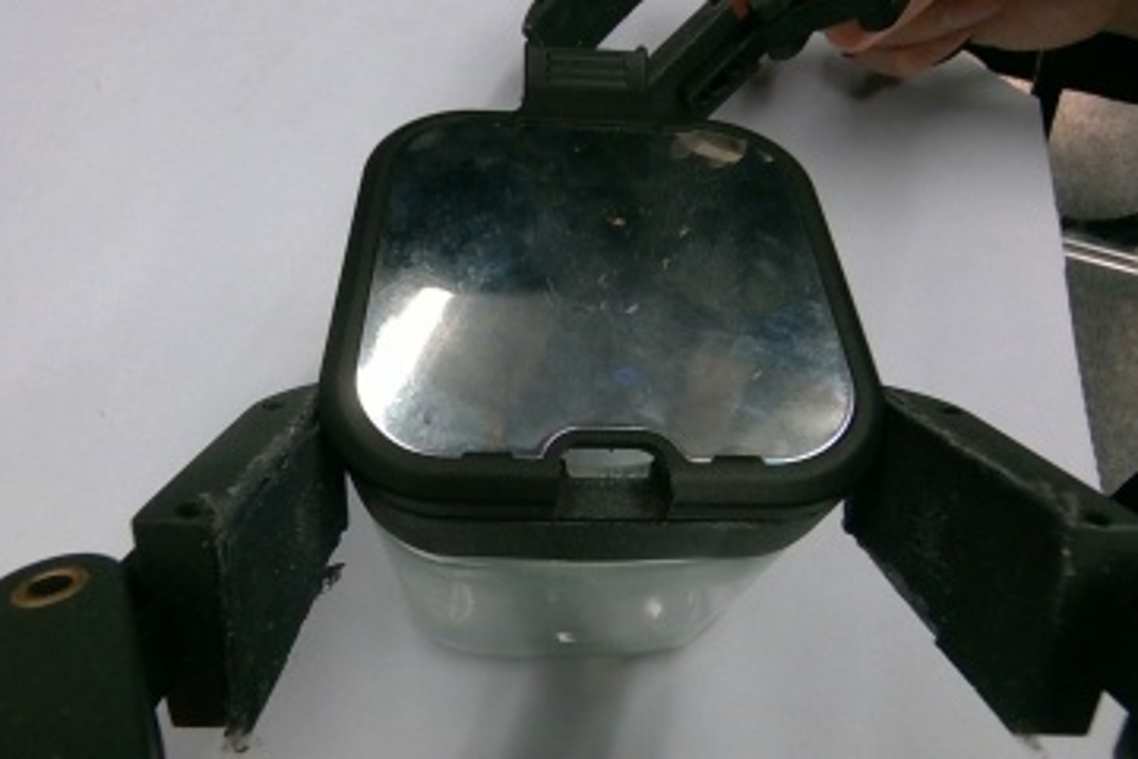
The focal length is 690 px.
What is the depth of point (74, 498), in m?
0.17
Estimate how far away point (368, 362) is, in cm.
7.6
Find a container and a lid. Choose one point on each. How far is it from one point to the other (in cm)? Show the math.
Container: at (599, 381), depth ≈ 7.5 cm
Lid: at (595, 302), depth ≈ 8.1 cm
Offset across the image ≈ 0.9 cm
Depth offset = 8.1 - 7.5 = 0.6 cm
Total distance = sqrt(offset across the image^2 + depth offset^2) = sqrt(0.9^2 + 0.6^2) = 1.1 cm
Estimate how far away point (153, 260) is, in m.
0.21
